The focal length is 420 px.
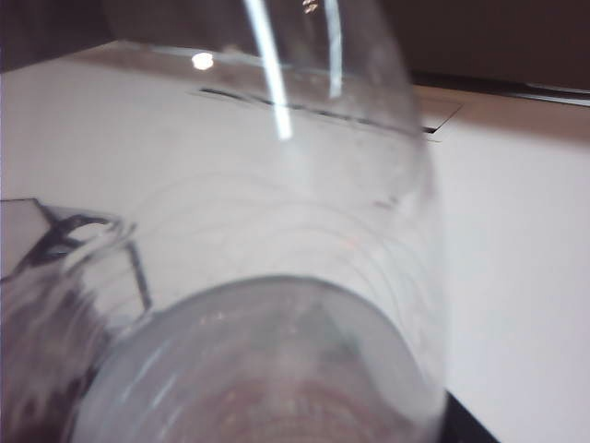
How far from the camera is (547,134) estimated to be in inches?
16.57

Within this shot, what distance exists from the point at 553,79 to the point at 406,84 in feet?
0.559

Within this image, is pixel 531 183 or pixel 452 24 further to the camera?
pixel 452 24

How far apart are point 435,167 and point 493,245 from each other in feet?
0.383

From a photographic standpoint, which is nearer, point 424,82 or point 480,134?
point 480,134

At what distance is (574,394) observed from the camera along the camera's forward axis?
200 millimetres

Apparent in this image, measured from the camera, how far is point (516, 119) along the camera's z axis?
456 millimetres

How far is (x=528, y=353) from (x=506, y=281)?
55 millimetres

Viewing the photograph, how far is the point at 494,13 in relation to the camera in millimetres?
456

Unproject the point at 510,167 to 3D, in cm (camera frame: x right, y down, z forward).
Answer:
(18.8, -4.7, 37.7)

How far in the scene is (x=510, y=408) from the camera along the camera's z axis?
0.198m

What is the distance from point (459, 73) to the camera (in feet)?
1.707

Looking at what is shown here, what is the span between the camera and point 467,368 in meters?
0.217

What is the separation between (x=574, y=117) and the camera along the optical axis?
0.446 m

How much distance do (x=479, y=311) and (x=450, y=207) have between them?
0.363 feet

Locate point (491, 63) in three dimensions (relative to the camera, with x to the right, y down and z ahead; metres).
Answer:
(0.222, -0.182, 0.489)

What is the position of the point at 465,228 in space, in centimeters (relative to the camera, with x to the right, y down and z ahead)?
(12.2, 0.6, 31.2)

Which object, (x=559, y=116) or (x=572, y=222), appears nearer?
(x=572, y=222)

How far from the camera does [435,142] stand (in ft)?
1.411

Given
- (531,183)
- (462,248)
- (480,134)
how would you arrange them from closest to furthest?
(462,248)
(531,183)
(480,134)

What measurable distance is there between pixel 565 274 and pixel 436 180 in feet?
0.437

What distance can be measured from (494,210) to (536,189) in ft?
0.162

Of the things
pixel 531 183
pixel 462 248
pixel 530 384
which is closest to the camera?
pixel 530 384
